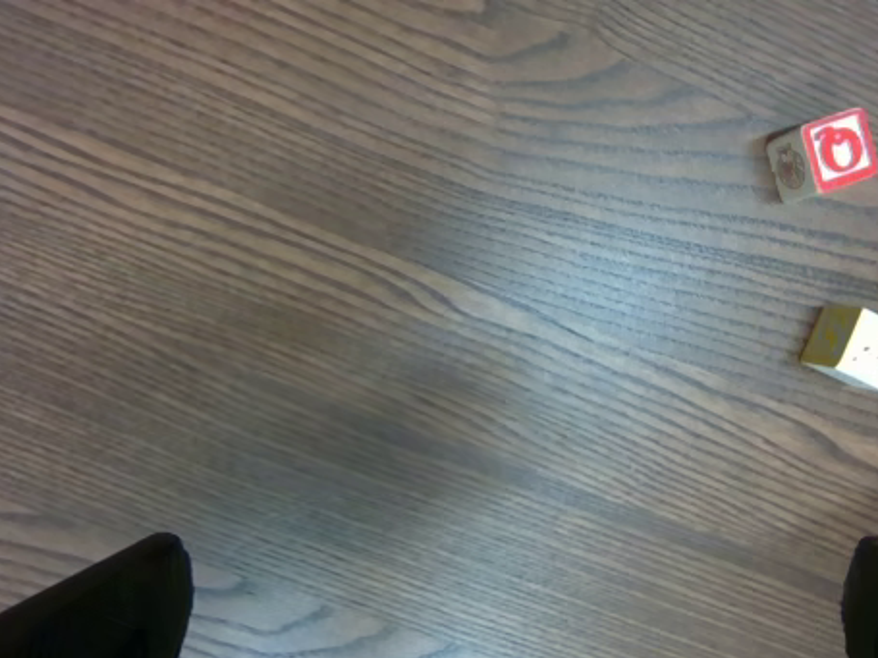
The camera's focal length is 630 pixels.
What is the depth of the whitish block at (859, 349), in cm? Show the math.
Real span ≈ 3.1 cm
Edge pixels: (845, 381), (875, 316)
Span in the image = √((875 - 845)² + (381 - 316)²) = 72 px
Distance from the camera = focal length · real span / span in the image = 630 · 3.1 / 72 = 27.1 cm
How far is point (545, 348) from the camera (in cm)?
29.0
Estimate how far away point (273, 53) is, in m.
0.269
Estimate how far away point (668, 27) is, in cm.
28.4
